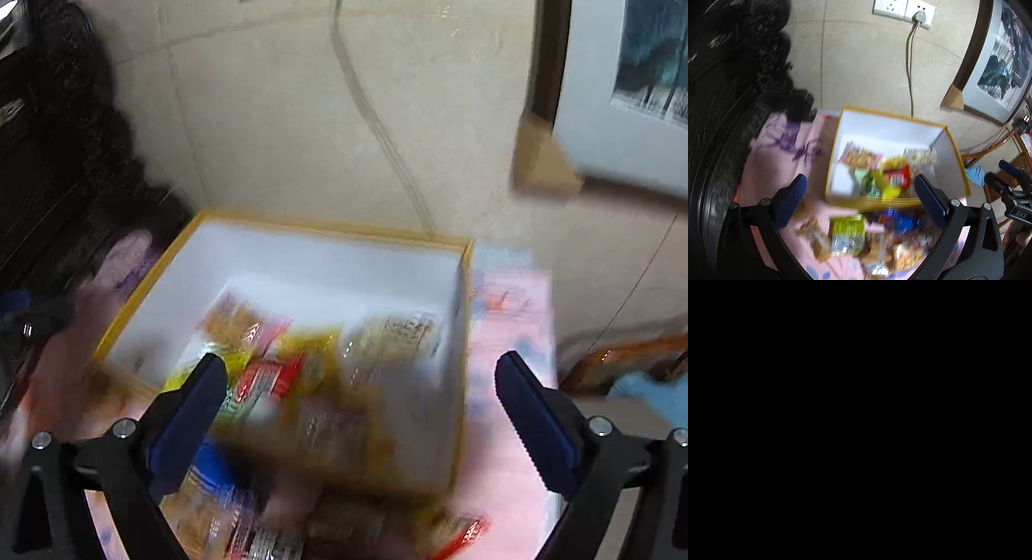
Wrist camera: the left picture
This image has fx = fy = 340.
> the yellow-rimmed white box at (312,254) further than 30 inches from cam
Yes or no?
No.
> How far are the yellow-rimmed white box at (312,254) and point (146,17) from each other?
Approx. 430 millimetres.
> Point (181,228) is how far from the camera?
Approx. 526 millimetres.
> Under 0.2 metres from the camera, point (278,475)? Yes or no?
No.
